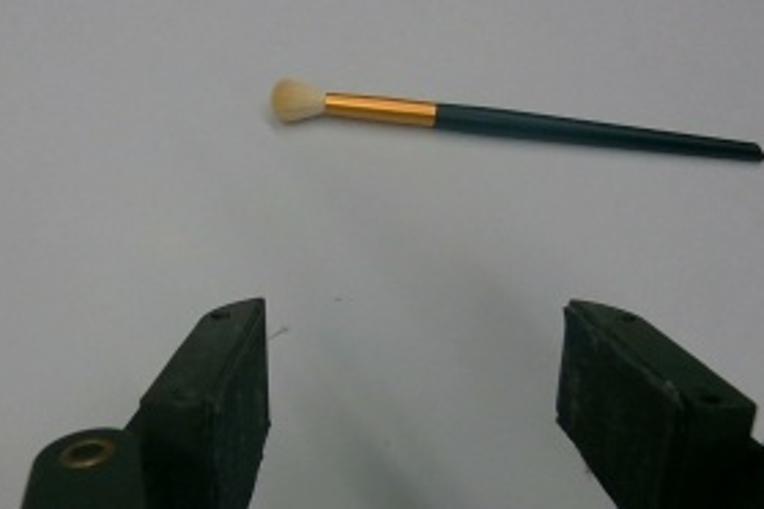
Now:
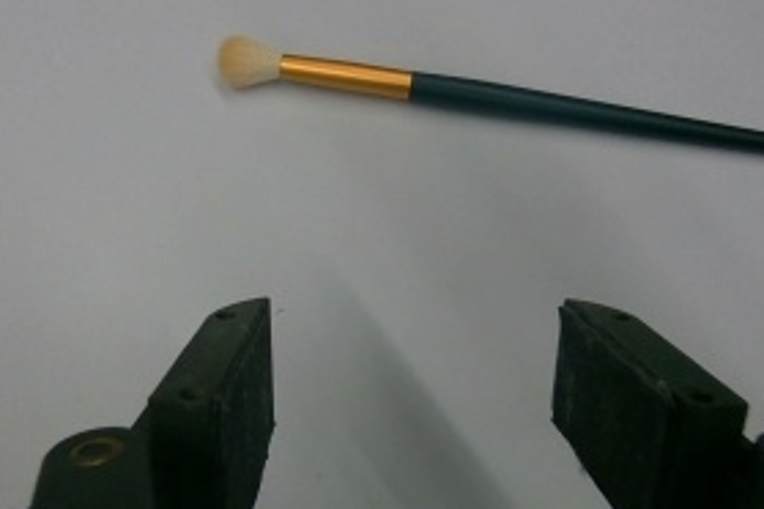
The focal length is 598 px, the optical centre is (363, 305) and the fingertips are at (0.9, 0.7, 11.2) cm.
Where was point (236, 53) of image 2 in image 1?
[288, 92]
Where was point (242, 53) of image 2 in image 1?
[292, 92]
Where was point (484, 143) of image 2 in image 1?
[500, 159]
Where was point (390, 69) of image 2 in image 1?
[417, 102]
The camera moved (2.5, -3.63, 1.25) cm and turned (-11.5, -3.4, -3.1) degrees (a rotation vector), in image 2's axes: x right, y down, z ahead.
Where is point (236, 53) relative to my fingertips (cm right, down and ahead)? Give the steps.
Same point in image 1: (288, 92)
Lens distortion: small
Without the rotation = (288, 92) rotated by (11.5, 3.4, 3.1) degrees = (334, -57)
Parallax in y = -57 - 53 = -110 px
Pixels from centre = -57 - 305 = -362 px
Depth = (focal length * move down - pixels from centre * move ahead) / parallax = (598 * (-3.63) - (-362) * 1.25) / (-110) = (-2170.74 - (-452.5)) / (-110) = -1718.24 / (-110) = 15.6 cm
Right of the camera = (x - centre x) * depth / focal length = (236 - 363) * 15.6 / 598 = -3.3 cm
Down from the camera = (y - centre y) * depth / focal length = (53 - 305) * 15.6 / 598 = -6.6 cm
Offset = (right, down, depth) - fingertips = (-3.3, -6.6, 15.6) - (0.9, 0.7, 11.2) = (-4.2, -7.3, 4.4) cm
Would the fingertips close on that exact spot? no
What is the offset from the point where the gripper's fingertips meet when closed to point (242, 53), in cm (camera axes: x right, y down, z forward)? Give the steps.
Same point in image 1: (292, 92)
Lens distortion: small
Without the rotation = (292, 92) rotated by (11.5, 3.4, 3.1) degrees = (339, -57)
Parallax in y = -57 - 53 = -110 px
Pixels from centre = -57 - 305 = -362 px
Depth = (focal length * move down - pixels from centre * move ahead) / parallax = (598 * (-3.63) - (-362) * 1.25) / (-110) = (-2170.74 - (-452.5)) / (-110) = -1718.24 / (-110) = 15.6 cm
Right of the camera = (x - centre x) * depth / focal length = (242 - 363) * 15.6 / 598 = -3.2 cm
Down from the camera = (y - centre y) * depth / focal length = (53 - 305) * 15.6 / 598 = -6.6 cm
Offset = (right, down, depth) - fingertips = (-3.2, -6.6, 15.6) - (0.9, 0.7, 11.2) = (-4.1, -7.3, 4.4) cm
Would the fingertips close on that exact spot? no
